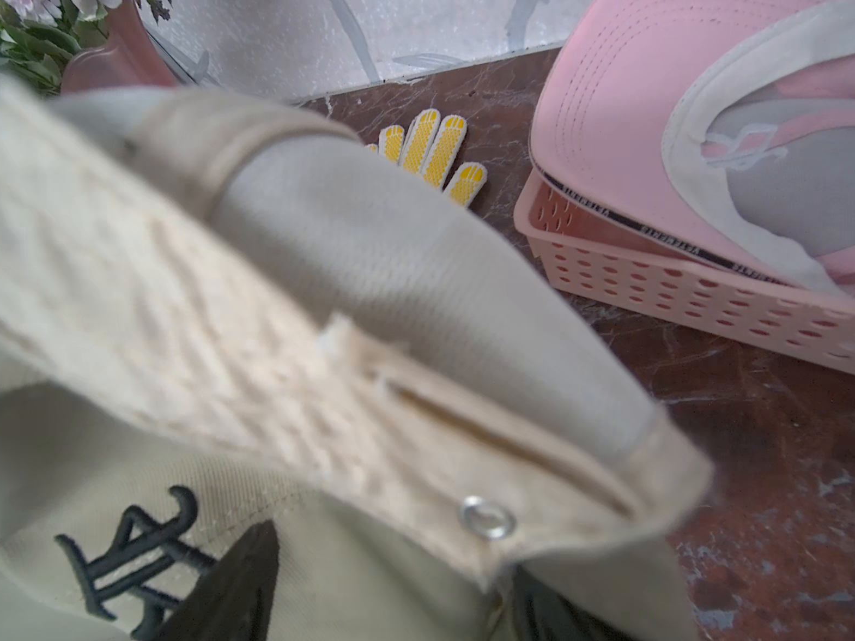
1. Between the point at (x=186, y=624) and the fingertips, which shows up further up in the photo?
In the photo, the fingertips appear further up.
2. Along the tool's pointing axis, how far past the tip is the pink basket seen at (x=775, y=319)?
That'd be 10.2 centimeters.
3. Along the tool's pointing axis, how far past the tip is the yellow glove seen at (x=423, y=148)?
That'd be 36.6 centimeters.
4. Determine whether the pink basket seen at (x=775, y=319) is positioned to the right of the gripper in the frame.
yep
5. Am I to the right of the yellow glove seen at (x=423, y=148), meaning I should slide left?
nope
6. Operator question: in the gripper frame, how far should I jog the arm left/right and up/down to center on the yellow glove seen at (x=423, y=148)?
You'd move 3.0 centimeters to the right and 7.4 centimeters up.
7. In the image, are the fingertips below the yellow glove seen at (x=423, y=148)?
Yep.
